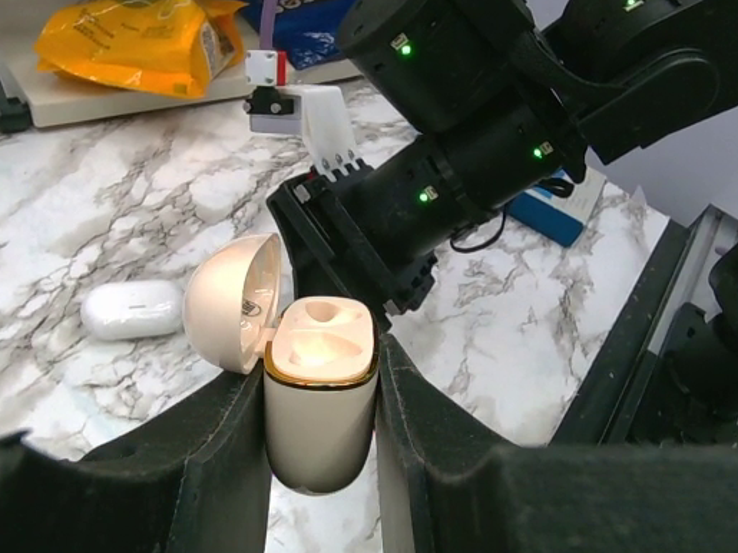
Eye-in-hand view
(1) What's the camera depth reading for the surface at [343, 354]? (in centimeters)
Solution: That's 11.0 centimetres.
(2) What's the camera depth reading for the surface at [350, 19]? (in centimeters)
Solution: That's 25.8 centimetres.
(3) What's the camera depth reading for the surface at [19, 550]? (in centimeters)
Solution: That's 3.7 centimetres.
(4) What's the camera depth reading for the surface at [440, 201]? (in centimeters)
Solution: That's 28.8 centimetres.
